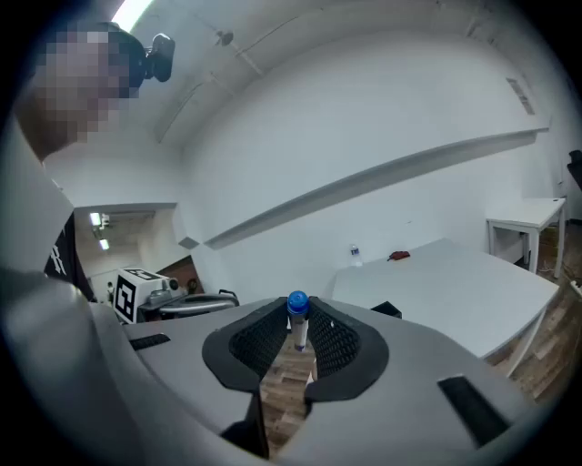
the surface at x=226, y=111 camera distance (mm): 1121
the surface at x=225, y=131 depth (from camera) (mm): 1144
the surface at x=386, y=214 compared to the surface at x=376, y=159, nearer: surface at x=376, y=159
range to the surface at x=221, y=217 (mm): 1239
the surface at x=261, y=356 camera depth (mm): 71
depth reading for the surface at x=324, y=170 (mm): 896
